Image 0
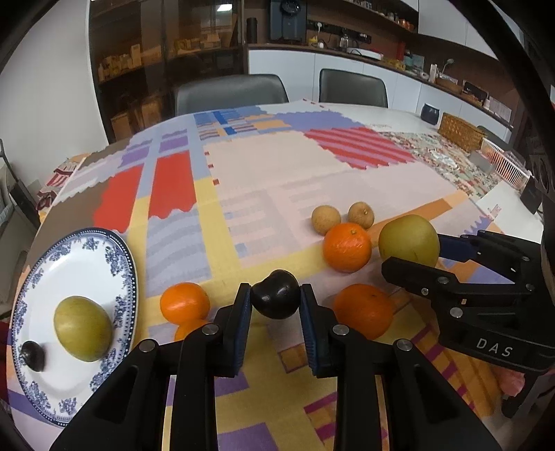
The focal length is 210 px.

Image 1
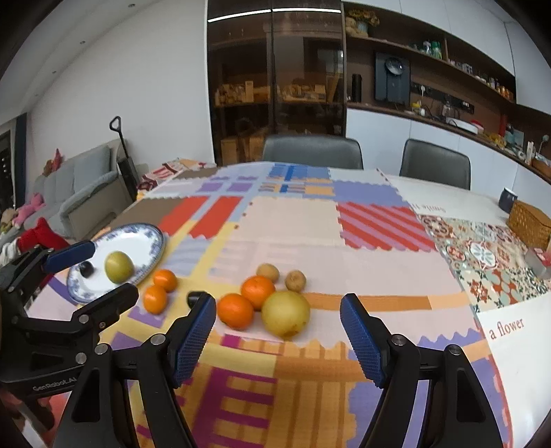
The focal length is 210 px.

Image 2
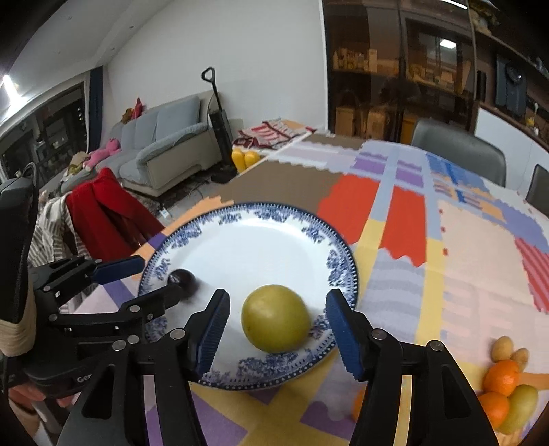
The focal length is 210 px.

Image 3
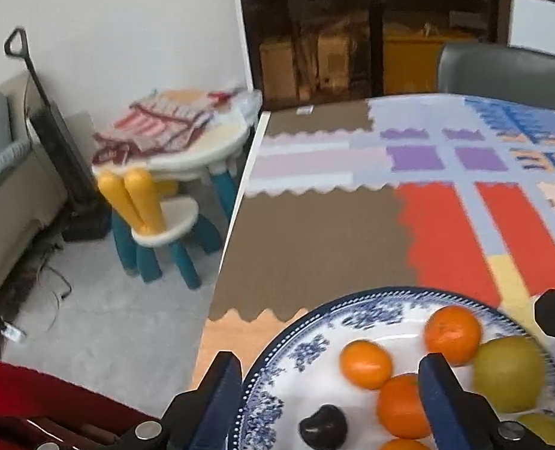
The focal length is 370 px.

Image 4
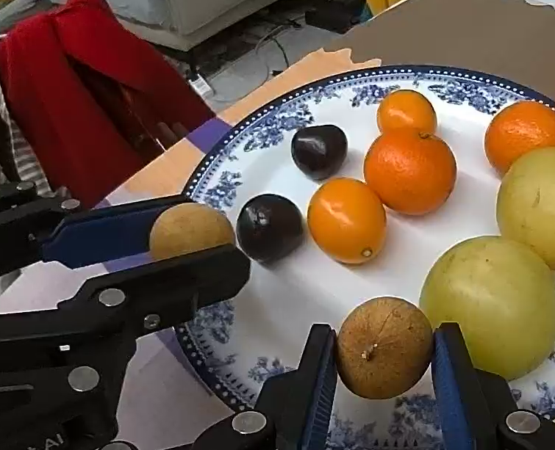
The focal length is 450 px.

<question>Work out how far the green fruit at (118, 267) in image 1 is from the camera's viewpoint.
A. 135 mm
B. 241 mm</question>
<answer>B</answer>
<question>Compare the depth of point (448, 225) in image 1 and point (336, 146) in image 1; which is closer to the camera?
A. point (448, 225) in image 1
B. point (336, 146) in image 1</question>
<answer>A</answer>
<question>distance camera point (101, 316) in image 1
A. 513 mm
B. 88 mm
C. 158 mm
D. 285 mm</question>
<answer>B</answer>
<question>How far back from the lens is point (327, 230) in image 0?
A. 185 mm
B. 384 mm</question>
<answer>A</answer>
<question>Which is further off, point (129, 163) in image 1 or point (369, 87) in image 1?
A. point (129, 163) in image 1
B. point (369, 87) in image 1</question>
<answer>A</answer>
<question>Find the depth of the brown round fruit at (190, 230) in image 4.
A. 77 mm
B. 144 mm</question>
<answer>B</answer>
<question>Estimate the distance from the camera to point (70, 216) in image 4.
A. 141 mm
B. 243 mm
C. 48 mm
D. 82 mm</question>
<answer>A</answer>
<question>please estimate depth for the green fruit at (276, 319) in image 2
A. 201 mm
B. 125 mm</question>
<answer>B</answer>
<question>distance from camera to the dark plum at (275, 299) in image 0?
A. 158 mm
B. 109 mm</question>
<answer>B</answer>
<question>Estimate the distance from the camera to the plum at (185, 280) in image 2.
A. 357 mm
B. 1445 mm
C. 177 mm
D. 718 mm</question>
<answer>C</answer>
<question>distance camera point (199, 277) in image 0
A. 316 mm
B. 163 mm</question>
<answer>B</answer>
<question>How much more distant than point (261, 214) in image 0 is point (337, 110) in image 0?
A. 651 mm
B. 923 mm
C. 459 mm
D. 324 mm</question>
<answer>D</answer>
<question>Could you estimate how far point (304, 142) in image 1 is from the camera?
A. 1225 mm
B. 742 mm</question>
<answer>B</answer>
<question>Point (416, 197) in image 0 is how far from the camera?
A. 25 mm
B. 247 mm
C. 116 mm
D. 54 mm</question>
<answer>B</answer>
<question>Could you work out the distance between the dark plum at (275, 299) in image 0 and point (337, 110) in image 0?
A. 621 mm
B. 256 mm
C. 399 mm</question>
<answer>A</answer>
